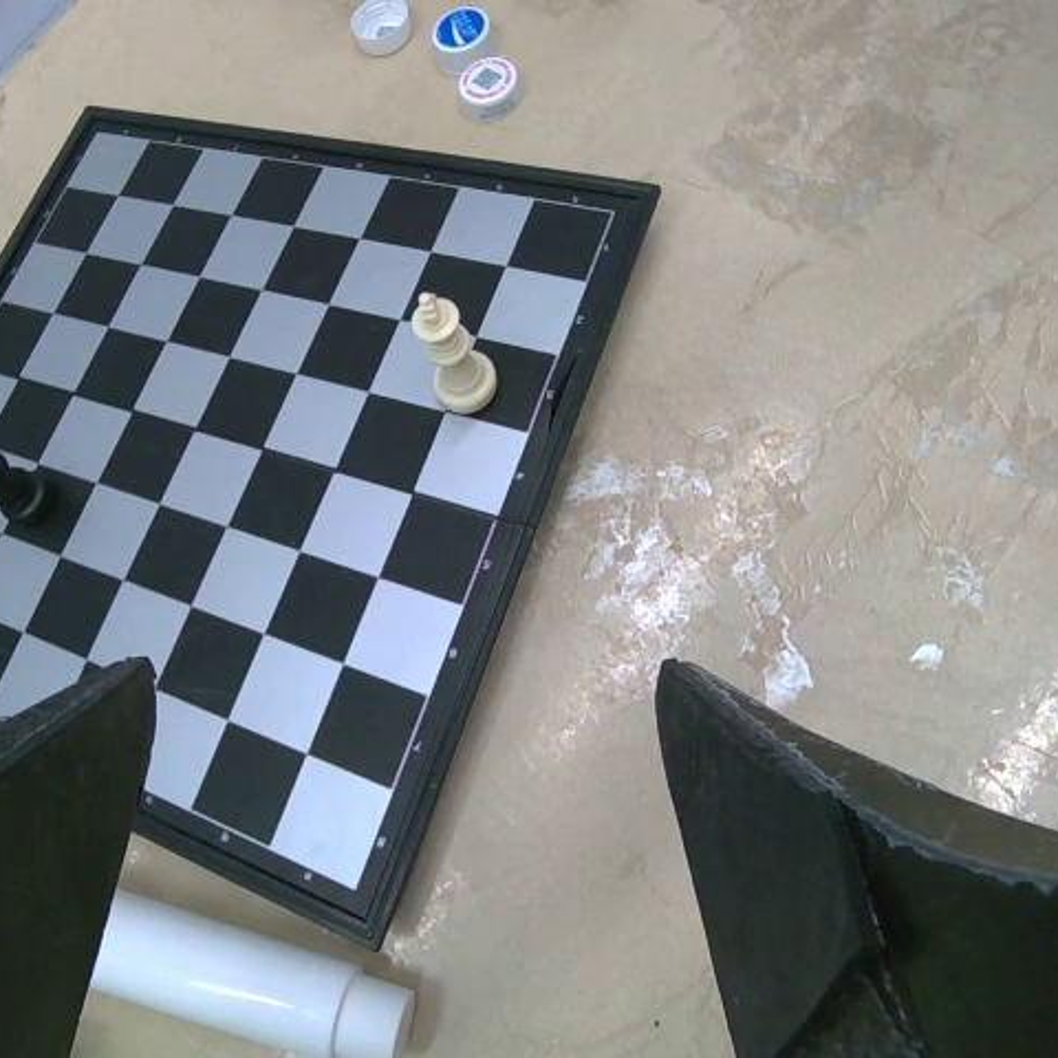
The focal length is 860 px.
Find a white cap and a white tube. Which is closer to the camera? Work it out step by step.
White cap: pixel (492, 87), depth ≈ 41.0 cm
White tube: pixel (263, 990), depth ≈ 28.4 cm
Comparison: 28.4 < 41.0
Answer: white tube
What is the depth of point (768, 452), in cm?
33.0
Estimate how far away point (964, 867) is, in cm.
6.3
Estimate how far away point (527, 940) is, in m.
0.295
